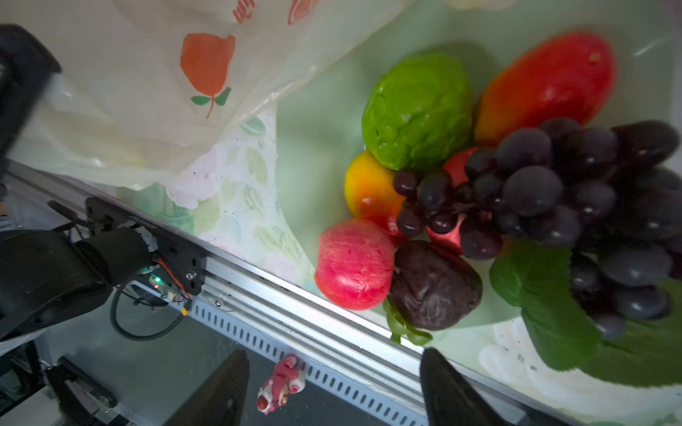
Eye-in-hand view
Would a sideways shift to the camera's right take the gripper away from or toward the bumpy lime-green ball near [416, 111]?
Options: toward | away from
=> toward
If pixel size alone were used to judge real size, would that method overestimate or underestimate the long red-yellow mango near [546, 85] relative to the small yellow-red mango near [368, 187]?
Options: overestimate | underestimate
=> overestimate
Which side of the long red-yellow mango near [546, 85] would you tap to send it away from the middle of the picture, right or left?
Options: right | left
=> left
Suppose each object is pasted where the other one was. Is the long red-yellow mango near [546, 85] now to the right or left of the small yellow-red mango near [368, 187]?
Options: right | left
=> left
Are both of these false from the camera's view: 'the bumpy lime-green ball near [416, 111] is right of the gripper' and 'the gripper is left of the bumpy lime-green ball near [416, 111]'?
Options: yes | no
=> no
